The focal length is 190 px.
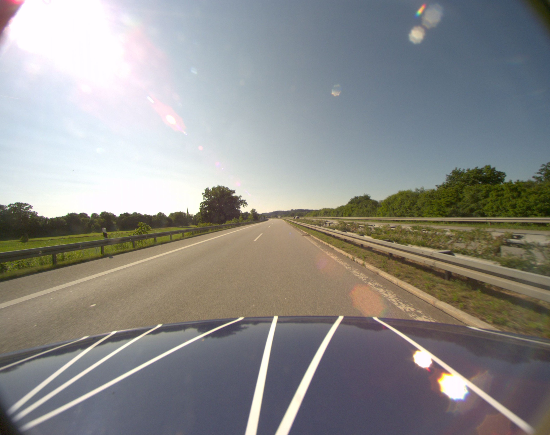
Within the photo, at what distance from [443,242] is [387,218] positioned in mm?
26902

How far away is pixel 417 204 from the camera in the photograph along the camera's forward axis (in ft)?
86.0

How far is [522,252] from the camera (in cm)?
347

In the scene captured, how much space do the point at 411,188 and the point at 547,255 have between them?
3203 centimetres

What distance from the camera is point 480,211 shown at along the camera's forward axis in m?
17.7

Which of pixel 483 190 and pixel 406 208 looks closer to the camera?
pixel 483 190

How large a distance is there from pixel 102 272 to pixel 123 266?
0.75 m

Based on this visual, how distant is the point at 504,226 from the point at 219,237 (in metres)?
23.6

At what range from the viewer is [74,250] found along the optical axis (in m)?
7.76

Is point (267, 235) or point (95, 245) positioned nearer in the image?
point (95, 245)

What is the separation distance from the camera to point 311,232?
1750cm

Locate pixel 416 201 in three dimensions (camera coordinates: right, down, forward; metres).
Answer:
(19.64, -2.55, 27.11)

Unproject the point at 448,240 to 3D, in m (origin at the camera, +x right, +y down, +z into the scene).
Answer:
(4.51, 0.53, 5.04)

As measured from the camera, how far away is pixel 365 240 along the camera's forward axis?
7892 mm

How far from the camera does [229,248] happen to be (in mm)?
10933

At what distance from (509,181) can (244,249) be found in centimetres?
2585

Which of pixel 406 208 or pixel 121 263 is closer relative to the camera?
pixel 121 263

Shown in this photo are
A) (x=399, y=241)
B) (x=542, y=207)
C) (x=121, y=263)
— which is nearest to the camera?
(x=399, y=241)

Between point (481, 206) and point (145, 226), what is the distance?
35513 mm

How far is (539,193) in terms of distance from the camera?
1408 cm

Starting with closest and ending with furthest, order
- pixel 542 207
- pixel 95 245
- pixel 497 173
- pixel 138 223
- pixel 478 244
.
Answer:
pixel 478 244
pixel 95 245
pixel 542 207
pixel 138 223
pixel 497 173

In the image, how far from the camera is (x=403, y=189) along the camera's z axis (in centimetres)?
3167

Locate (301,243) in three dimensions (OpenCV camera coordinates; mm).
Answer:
(1549, 1440, 11848)
